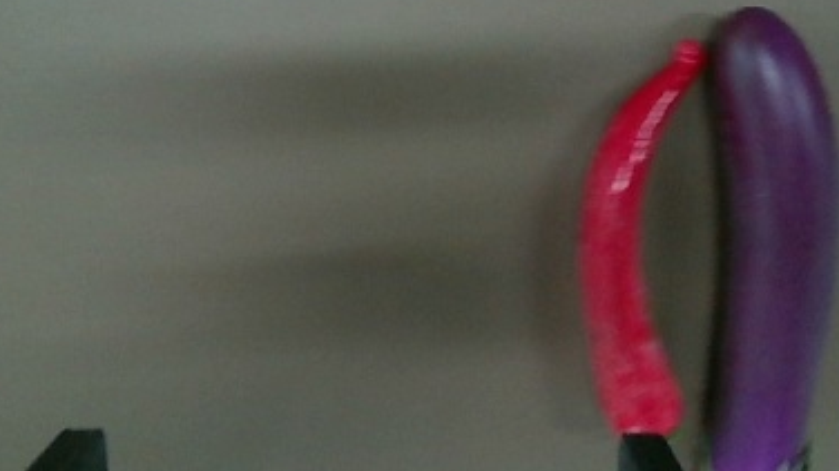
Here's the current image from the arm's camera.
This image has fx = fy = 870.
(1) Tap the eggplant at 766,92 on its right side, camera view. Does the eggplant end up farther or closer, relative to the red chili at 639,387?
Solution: Closer
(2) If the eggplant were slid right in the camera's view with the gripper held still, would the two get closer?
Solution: No
